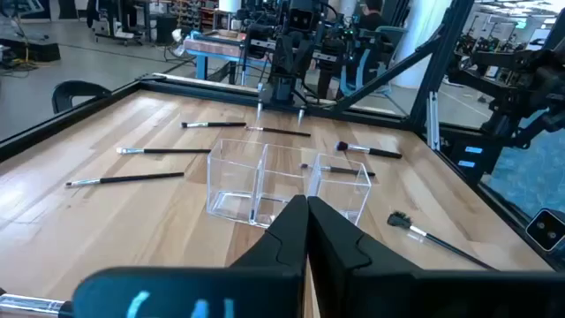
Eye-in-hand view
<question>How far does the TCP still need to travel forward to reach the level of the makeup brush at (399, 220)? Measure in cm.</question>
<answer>24.2 centimetres.</answer>
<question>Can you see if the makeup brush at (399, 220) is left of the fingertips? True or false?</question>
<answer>False.</answer>
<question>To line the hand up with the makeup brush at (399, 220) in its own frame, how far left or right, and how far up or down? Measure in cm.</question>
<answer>14.5 centimetres right, 15.1 centimetres down.</answer>
